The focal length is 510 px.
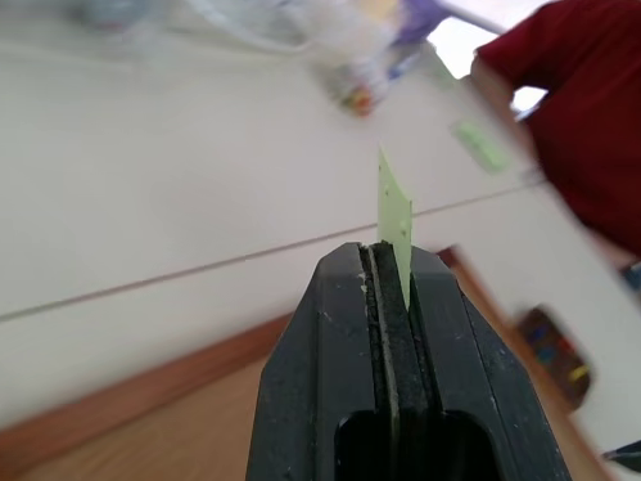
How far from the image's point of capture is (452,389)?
0.198 ft

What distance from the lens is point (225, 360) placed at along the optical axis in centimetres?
26.8

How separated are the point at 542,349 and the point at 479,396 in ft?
1.485

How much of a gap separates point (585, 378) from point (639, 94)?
0.549 meters

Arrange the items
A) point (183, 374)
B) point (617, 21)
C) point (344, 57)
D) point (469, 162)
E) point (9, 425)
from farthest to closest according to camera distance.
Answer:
point (617, 21) → point (469, 162) → point (344, 57) → point (183, 374) → point (9, 425)

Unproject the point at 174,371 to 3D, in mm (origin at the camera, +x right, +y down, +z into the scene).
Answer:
(-71, 63, 247)

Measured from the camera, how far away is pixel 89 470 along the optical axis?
0.672 feet

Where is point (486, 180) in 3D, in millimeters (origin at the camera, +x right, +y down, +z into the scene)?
(217, -78, 655)

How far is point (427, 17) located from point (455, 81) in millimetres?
176

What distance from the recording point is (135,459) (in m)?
0.217

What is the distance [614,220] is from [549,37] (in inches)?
12.98

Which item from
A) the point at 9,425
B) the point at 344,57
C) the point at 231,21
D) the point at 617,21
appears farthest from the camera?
the point at 617,21

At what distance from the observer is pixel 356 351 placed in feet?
0.210

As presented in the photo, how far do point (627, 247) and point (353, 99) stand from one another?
602 mm

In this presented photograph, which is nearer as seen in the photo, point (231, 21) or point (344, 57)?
point (231, 21)

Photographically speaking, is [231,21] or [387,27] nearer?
[231,21]

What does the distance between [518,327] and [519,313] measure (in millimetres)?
34

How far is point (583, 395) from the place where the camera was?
0.456 meters

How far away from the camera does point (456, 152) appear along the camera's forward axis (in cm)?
64.6

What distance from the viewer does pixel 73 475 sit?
0.200 meters

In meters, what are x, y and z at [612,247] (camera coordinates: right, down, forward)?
(0.491, 0.012, 0.838)

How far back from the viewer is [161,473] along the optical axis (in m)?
0.221
